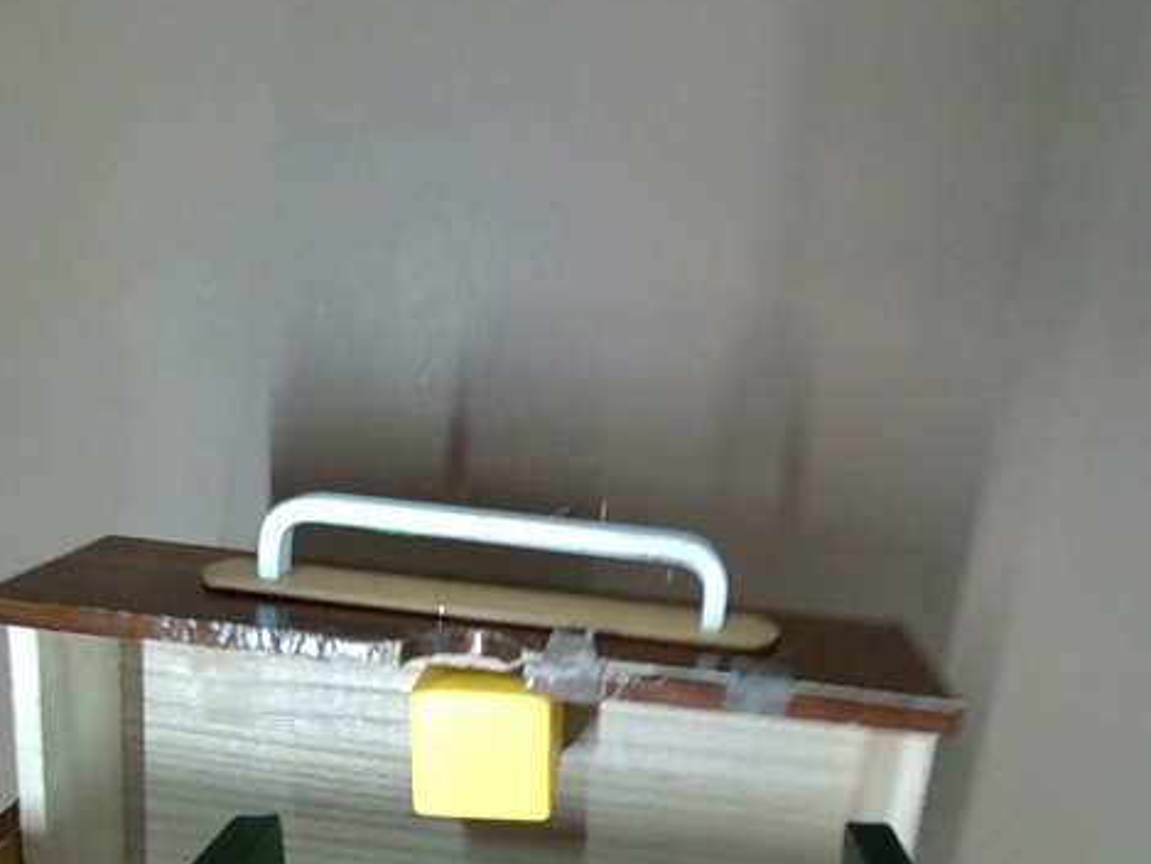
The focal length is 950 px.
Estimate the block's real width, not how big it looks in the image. 2.1 inches.
